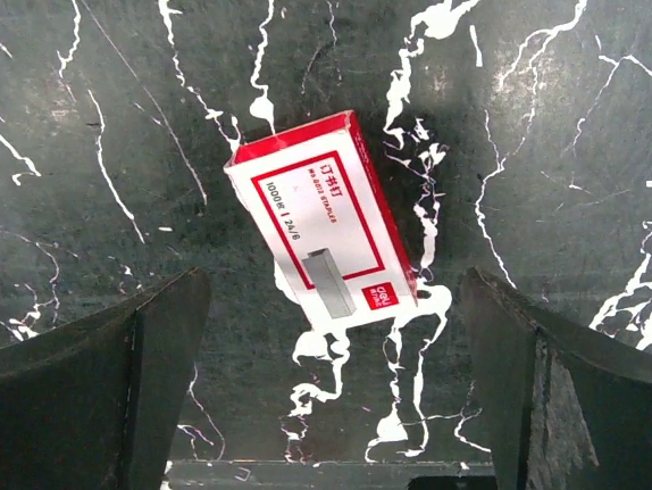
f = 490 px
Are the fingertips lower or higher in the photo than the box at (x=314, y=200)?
lower
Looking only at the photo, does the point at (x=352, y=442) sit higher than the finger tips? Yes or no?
no
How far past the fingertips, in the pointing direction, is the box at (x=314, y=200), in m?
0.016m
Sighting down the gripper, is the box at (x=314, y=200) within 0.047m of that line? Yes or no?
yes
